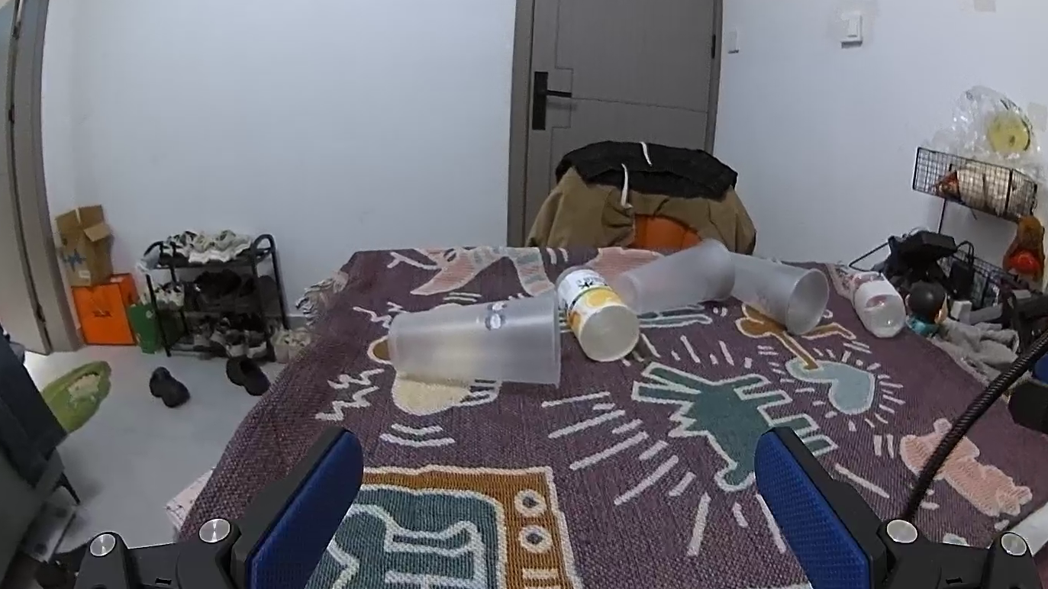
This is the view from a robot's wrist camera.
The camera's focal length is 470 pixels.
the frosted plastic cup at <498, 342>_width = 6.9 cm
